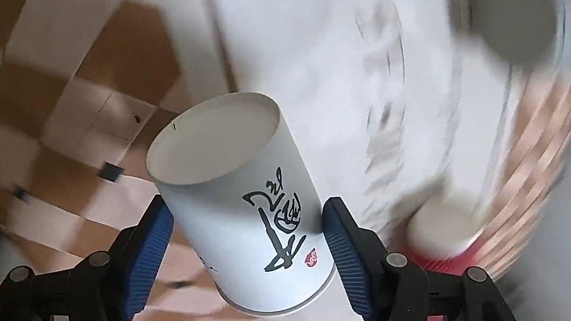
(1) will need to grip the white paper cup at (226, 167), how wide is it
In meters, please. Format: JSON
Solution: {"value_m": 0.049}
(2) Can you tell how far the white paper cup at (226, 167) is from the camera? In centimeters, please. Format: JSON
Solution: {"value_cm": 8.5}
